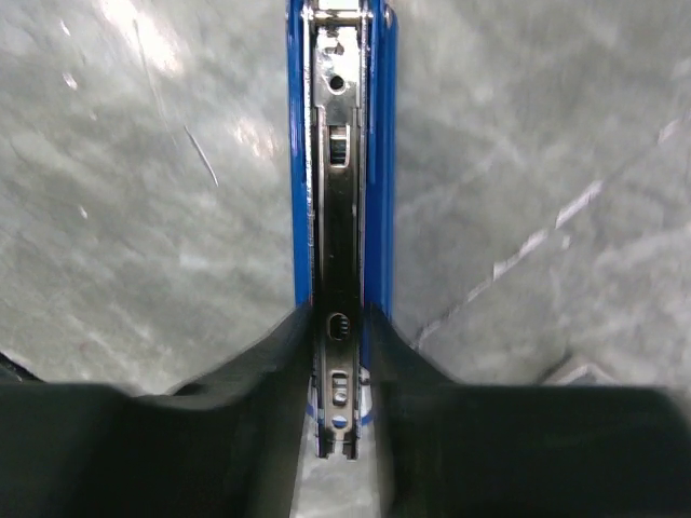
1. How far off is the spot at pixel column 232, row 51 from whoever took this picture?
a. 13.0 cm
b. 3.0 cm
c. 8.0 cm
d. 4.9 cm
a. 13.0 cm
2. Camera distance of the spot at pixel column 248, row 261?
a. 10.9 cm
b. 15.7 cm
b. 15.7 cm
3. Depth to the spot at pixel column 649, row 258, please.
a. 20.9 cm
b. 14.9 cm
b. 14.9 cm
